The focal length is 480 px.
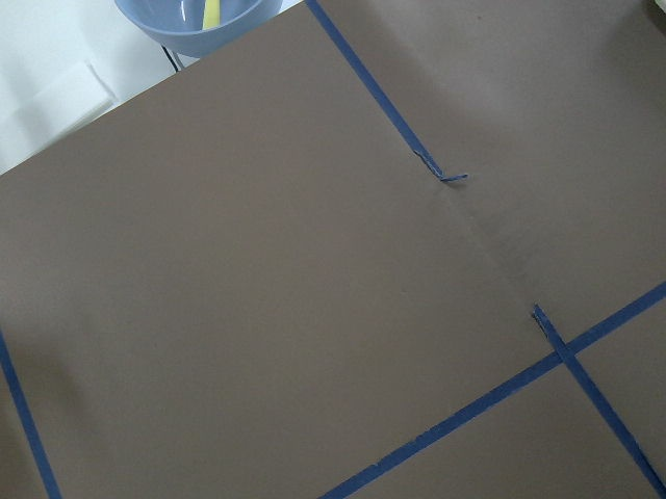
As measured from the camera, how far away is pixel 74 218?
44.0cm

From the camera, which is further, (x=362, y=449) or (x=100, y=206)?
(x=100, y=206)

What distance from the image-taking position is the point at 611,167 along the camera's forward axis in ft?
1.30

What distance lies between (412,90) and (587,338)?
0.25 meters

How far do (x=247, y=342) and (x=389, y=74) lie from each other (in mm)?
269

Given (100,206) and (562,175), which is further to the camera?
(100,206)

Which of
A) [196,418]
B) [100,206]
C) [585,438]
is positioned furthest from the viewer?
[100,206]

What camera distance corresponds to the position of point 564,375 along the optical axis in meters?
0.36

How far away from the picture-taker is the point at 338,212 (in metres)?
0.41

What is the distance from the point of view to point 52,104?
55.7cm

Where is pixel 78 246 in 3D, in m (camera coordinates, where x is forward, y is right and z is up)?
(0.433, -0.228, 0.005)

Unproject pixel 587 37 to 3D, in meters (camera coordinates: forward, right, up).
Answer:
(0.429, 0.226, 0.191)

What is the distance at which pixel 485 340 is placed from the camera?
1.231ft

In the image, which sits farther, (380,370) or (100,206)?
(100,206)

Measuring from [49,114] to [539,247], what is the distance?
540 mm

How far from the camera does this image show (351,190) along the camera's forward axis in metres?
0.42

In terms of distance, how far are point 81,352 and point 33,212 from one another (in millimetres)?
143

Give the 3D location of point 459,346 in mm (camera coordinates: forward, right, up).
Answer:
(376, 98, -73)

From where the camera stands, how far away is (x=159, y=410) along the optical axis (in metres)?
0.39

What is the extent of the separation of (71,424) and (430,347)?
0.977 ft

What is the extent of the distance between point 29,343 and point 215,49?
1.085 ft

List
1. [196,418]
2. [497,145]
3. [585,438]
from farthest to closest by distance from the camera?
1. [497,145]
2. [196,418]
3. [585,438]

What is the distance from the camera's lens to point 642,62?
41.7 cm
